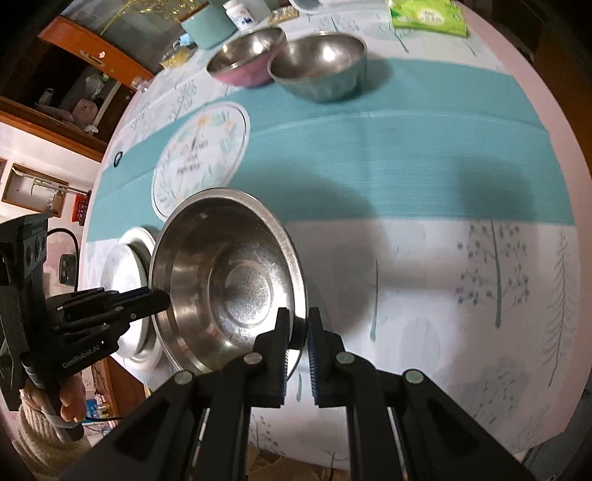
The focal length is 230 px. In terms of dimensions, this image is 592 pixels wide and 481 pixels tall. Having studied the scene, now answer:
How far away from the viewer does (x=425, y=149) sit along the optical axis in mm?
169

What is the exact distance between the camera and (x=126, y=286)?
0.284 m

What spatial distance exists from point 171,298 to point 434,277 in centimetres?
22.3

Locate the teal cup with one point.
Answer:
(207, 26)

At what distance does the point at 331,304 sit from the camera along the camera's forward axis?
18.4 cm

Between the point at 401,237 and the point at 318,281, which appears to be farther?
the point at 318,281

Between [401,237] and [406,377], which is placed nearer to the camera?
[406,377]

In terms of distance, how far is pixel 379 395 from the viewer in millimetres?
58

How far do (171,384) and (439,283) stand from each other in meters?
0.184

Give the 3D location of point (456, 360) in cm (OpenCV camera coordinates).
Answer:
(13.1, 8.7, 13.7)

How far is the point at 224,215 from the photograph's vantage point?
0.162 metres

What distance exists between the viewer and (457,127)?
0.517ft

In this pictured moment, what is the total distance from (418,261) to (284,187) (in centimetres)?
14.1

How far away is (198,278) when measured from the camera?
187 millimetres

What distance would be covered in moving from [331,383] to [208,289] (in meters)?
0.150

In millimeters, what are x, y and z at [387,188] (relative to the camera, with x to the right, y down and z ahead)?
(79, -57, 179)

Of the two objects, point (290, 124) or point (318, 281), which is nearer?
point (318, 281)

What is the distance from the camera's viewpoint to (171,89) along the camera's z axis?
381mm
